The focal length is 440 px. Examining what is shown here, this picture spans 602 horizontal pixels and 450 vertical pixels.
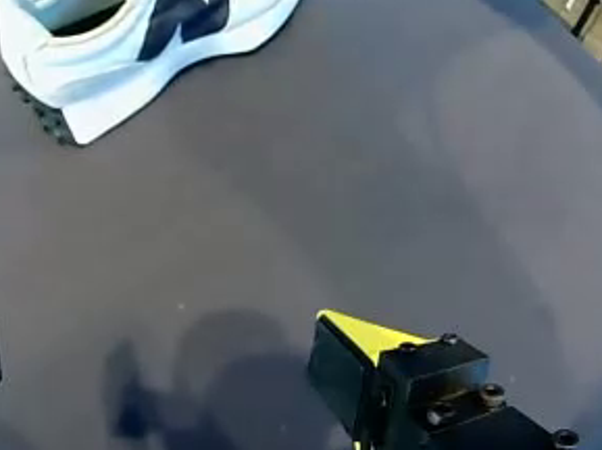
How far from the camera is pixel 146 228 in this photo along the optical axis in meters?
0.28

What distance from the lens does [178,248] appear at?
0.919 ft

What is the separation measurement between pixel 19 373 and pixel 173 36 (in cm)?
26.2

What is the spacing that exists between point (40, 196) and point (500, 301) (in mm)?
341

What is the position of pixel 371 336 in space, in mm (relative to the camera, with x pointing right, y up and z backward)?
(19, -27, -106)

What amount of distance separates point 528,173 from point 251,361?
25.2cm

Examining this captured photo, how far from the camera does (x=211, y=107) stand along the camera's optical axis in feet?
1.04

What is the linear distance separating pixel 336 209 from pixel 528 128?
7.58 inches

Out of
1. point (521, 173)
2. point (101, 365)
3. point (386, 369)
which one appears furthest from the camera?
point (521, 173)

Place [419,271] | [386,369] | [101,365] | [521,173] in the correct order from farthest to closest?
[521,173], [419,271], [101,365], [386,369]

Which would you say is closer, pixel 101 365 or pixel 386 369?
pixel 386 369

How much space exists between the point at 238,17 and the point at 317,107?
0.300 ft

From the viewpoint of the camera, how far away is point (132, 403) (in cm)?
24.3

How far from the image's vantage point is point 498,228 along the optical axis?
30.8 cm

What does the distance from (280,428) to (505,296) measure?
0.569 ft

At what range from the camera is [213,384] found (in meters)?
0.25

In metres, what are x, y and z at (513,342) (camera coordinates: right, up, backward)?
(0.156, -0.086, -0.281)

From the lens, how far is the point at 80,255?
0.27 metres

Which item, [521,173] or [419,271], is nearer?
[419,271]

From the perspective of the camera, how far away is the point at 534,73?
36.4cm

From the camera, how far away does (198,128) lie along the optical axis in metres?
0.31

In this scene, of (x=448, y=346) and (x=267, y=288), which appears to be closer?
(x=448, y=346)

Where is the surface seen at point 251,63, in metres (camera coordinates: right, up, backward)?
(-0.037, 0.129, -0.336)
